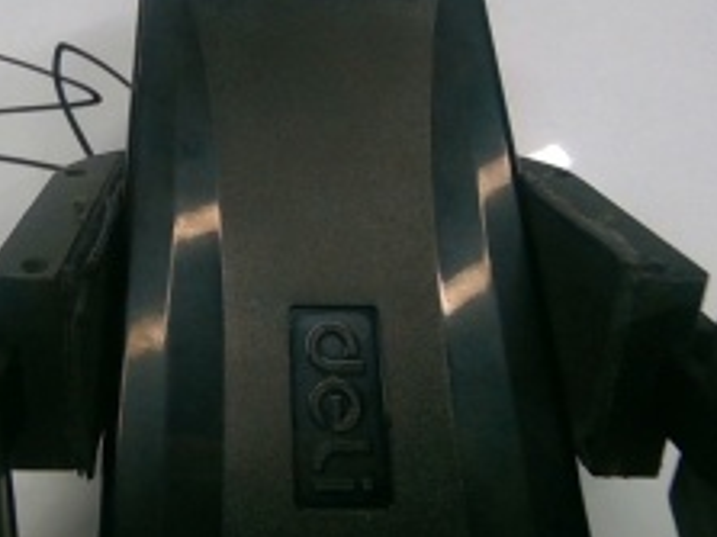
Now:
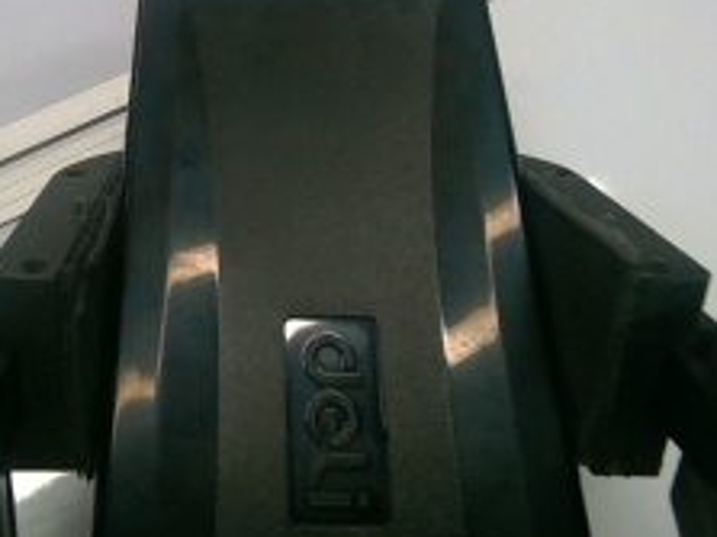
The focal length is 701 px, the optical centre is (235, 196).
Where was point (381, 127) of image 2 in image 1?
moved
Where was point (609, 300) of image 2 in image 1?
on the gripper
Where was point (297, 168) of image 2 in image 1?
moved
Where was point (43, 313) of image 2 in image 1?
on the gripper
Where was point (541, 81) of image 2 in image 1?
out of view
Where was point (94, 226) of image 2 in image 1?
on the gripper
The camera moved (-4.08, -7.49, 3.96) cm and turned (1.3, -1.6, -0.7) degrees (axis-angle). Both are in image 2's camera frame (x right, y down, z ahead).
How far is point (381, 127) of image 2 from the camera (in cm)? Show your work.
Same point in image 1: it moved, so can't triangulate
Depth by eye ≈ 8.8 cm
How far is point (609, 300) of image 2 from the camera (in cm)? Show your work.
Same point in image 1: it moves with the camera, so can't triangulate
Depth by eye ≈ 7.0 cm
